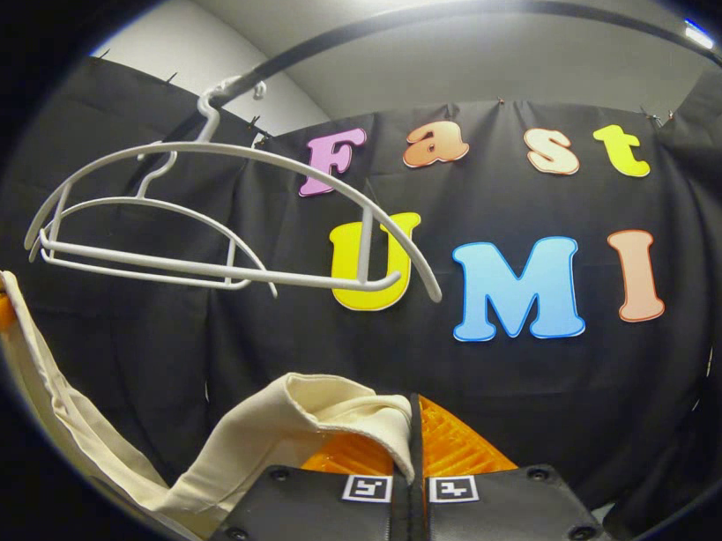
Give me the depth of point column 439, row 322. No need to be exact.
27 in
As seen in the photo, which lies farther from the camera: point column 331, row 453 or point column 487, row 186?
Point column 487, row 186
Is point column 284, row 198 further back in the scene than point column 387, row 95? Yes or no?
No
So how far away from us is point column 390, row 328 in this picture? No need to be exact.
29 in
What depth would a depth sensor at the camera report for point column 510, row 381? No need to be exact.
22 in
